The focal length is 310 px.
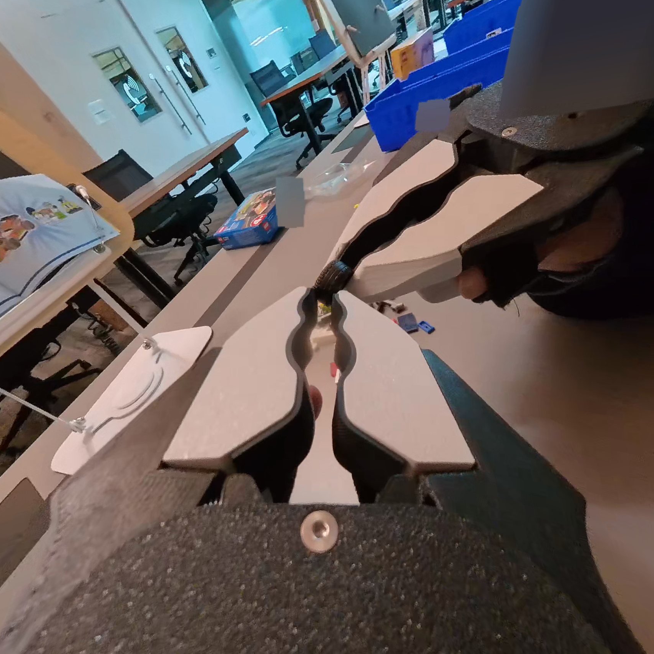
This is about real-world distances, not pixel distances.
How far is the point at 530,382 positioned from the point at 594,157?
0.508 feet

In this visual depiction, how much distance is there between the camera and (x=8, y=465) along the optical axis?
5.983 ft

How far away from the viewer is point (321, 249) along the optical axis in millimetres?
498

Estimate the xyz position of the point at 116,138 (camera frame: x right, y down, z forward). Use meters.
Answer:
(-2.780, -2.499, 4.005)

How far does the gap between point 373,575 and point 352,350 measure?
56 mm

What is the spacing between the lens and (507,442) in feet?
0.226

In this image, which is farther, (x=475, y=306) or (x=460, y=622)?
(x=475, y=306)

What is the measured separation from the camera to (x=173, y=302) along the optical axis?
0.612 m

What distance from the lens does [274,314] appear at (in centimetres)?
10.9

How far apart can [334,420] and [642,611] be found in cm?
17.7

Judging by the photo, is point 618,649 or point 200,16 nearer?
point 618,649

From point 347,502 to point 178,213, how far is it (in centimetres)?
252.6

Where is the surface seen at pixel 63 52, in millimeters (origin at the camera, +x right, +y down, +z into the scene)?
(-3083, -3221, 3514)

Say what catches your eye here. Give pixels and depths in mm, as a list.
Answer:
- grey table (555, 389): 215 mm

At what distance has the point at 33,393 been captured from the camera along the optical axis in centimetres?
185.4

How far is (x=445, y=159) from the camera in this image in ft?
0.483

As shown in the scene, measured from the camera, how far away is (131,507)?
0.056 metres

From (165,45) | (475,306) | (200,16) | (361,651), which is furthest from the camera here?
(200,16)
